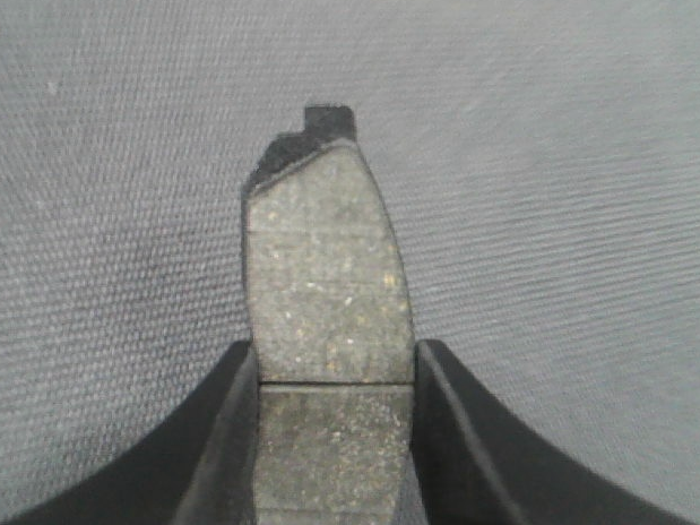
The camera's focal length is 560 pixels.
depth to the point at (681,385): 18.8 centimeters
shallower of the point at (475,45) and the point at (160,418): the point at (160,418)
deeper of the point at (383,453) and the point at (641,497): the point at (641,497)
